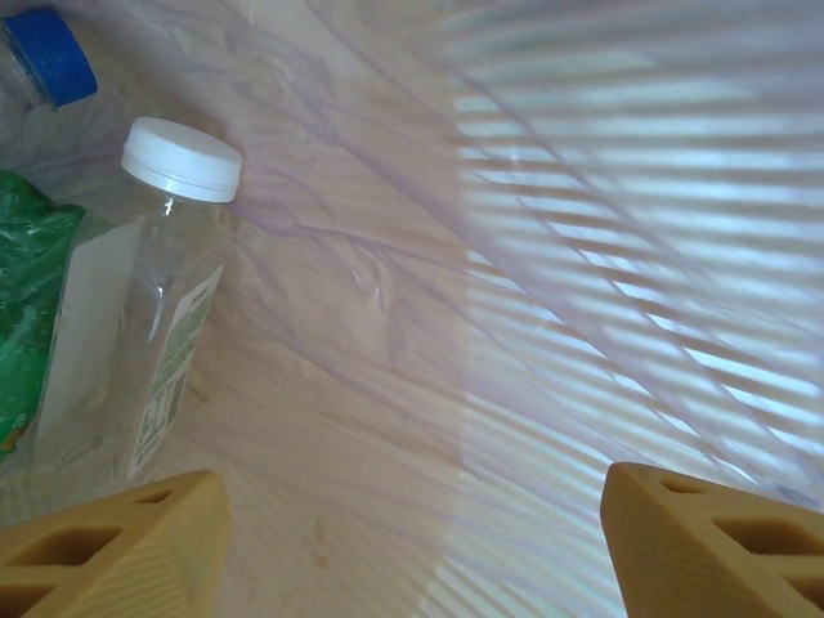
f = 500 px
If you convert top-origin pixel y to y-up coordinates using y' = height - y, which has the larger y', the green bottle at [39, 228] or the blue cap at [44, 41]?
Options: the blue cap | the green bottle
the blue cap
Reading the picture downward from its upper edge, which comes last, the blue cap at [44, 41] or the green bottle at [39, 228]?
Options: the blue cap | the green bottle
the green bottle
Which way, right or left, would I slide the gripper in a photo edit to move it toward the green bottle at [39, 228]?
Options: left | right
left
